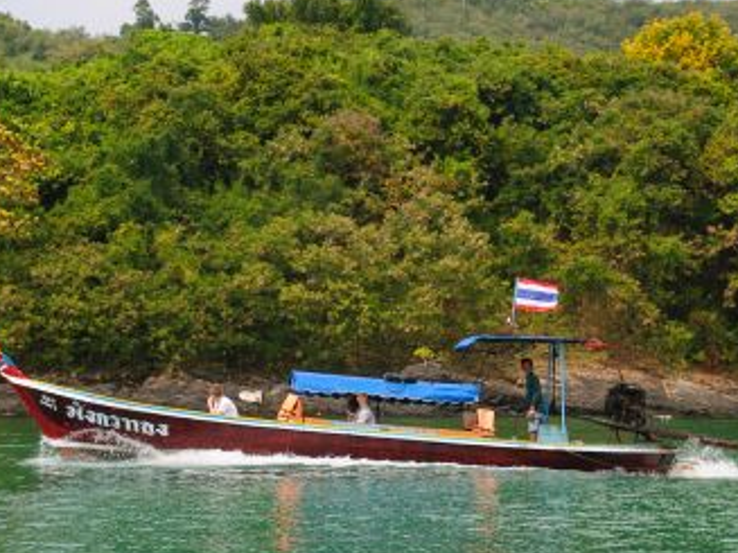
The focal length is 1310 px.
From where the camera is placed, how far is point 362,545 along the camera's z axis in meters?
19.3

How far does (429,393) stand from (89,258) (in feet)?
70.0

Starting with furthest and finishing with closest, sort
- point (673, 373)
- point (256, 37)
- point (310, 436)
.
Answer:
point (256, 37) → point (673, 373) → point (310, 436)

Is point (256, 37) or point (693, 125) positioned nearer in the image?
point (693, 125)

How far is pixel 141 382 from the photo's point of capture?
154ft

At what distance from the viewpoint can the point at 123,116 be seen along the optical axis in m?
56.4

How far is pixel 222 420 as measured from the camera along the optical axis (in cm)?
2823

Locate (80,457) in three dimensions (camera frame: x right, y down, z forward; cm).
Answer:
(-628, 393, 2832)

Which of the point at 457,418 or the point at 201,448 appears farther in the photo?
the point at 457,418

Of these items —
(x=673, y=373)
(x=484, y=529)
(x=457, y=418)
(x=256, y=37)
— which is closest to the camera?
(x=484, y=529)

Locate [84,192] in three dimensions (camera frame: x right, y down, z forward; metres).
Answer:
(-11.31, -3.32, 51.56)

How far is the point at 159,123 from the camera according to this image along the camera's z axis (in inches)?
2150

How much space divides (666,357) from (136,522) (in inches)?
1419

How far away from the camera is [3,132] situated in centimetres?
4729

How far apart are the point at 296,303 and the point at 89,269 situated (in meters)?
7.54

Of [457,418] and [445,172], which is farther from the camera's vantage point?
[445,172]

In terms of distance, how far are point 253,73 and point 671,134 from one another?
18.7 m

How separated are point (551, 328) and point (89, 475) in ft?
93.1

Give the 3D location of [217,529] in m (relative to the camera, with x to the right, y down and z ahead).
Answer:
(-2.33, 3.89, 20.24)

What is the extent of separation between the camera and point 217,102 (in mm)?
56602

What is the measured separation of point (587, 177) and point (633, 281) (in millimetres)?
6312

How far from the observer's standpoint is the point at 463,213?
5436 cm

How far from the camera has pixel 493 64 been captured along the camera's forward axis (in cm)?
6307
